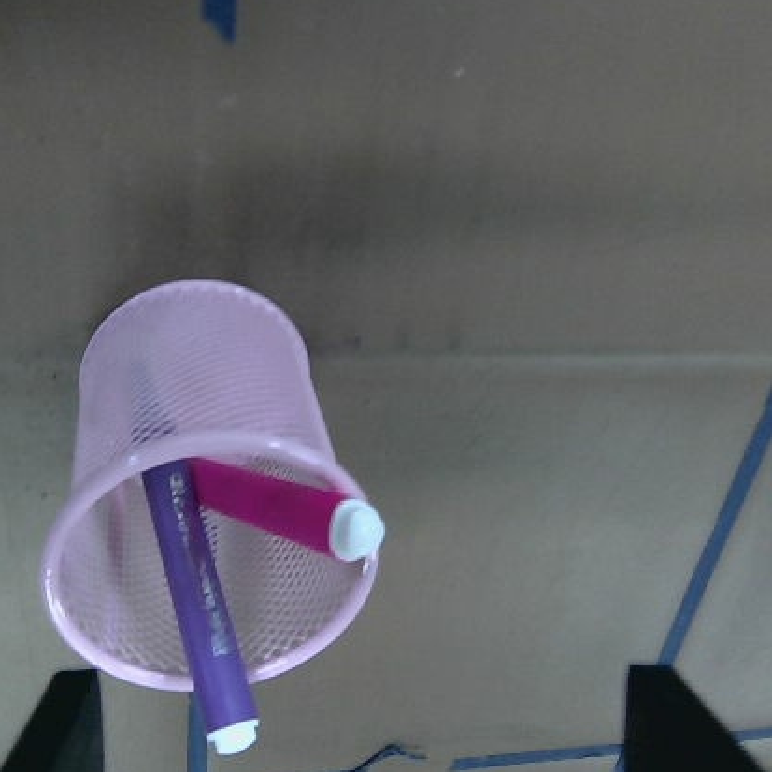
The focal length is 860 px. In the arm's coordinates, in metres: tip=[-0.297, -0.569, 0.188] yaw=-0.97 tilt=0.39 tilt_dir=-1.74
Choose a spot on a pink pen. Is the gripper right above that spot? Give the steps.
Pink pen: pixel (339, 526)
Spot straight below the gripper: (254, 465)
Error right in the picture ≈ 0.014 m
Error up in the picture ≈ -0.003 m
Picture right, in the arm's axes = (cos(yaw), sin(yaw)) = (cos(-0.97), sin(-0.97)) = (0.565, -0.825)
Picture up, in the arm's axes = (-sin(yaw), cos(yaw)) = (0.825, 0.565)
Move = error right · picture right + error up · picture up = 0.014 · (0.565, -0.825) + (-0.003) · (0.825, 0.565) = (0.005, -0.013) m
Goal = tip + move = (-0.297, -0.569) + (0.005, -0.013) = (-0.292, -0.582) m
Length of the move = √(0.005² + (-0.013)²) = 0.014 m
Lined up (within 0.02 m)? 0.014 < 0.02, so yes
